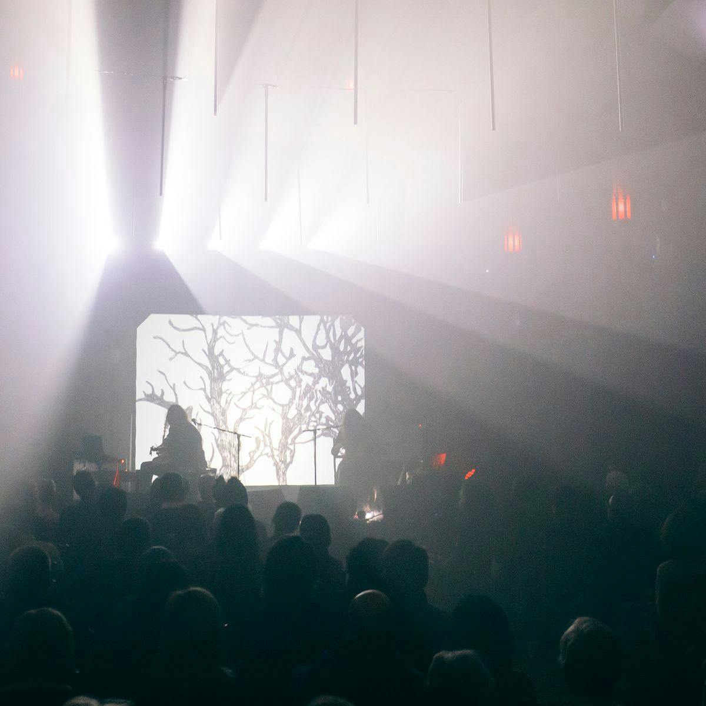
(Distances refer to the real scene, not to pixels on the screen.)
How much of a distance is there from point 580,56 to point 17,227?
5469 millimetres

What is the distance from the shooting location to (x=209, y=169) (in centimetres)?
903

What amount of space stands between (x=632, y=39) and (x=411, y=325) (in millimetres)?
5053

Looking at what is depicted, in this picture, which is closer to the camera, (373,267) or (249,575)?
(249,575)

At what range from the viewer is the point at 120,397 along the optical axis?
10719mm

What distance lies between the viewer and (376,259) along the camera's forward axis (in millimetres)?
10781

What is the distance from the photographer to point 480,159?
994 centimetres

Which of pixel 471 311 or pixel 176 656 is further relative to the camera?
pixel 471 311

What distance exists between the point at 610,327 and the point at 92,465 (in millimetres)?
6556

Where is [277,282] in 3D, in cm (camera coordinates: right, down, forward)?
(-102, -95, 1052)

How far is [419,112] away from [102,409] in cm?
570

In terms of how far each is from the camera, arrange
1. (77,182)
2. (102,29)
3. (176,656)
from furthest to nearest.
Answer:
(77,182), (102,29), (176,656)

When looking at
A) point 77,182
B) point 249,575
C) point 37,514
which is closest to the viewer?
point 249,575

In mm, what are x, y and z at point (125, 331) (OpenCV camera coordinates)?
(-3172, -299, 10781)

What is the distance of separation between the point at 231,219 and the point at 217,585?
26.8 ft

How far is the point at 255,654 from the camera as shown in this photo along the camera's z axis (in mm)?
2477

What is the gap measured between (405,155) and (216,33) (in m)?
4.19

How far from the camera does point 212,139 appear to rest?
27.6 feet

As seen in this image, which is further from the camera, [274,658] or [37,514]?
[37,514]

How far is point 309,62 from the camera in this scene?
709cm

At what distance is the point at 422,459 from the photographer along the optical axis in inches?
380

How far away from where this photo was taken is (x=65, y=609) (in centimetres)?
274

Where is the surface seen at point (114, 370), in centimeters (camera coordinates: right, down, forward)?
(-330, 25, 1071)
